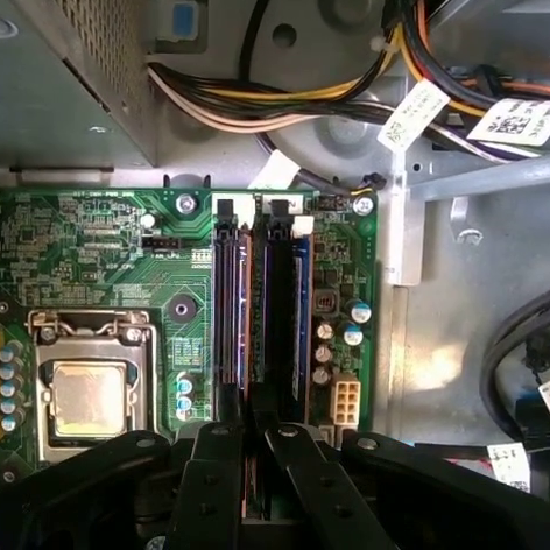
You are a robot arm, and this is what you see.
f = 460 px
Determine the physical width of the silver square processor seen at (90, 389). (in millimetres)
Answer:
31
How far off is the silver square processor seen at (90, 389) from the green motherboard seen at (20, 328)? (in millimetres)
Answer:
39
